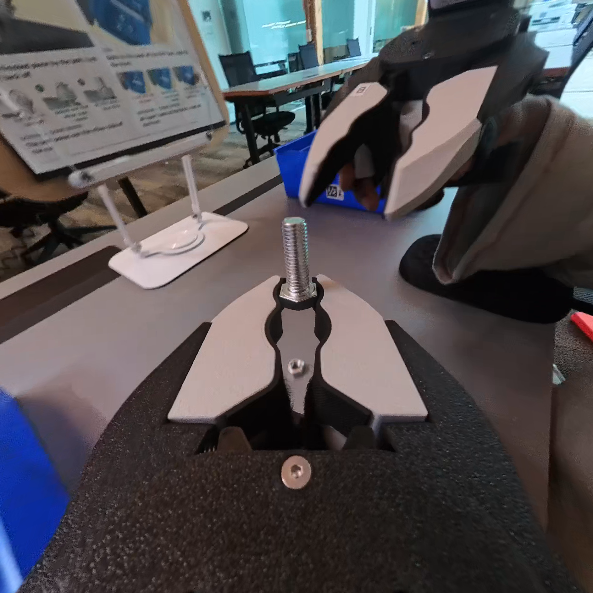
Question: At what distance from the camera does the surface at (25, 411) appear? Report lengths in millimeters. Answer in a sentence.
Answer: The surface at (25, 411) lies at roughly 263 mm from the camera.

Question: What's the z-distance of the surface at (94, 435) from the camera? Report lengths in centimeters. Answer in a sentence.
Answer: The surface at (94, 435) appears at a camera distance of 23.7 cm.

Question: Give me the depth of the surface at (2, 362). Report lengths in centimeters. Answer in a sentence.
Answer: The surface at (2, 362) lies at roughly 31.7 cm from the camera.

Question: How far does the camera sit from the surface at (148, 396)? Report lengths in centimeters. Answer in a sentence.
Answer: Relative to the camera, the surface at (148, 396) sits at a depth of 6.9 cm.

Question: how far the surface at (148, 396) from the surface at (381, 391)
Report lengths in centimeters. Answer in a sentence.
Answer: The actual distance between the surface at (148, 396) and the surface at (381, 391) is close to 6.4 cm.

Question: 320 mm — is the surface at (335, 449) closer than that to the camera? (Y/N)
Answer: Y

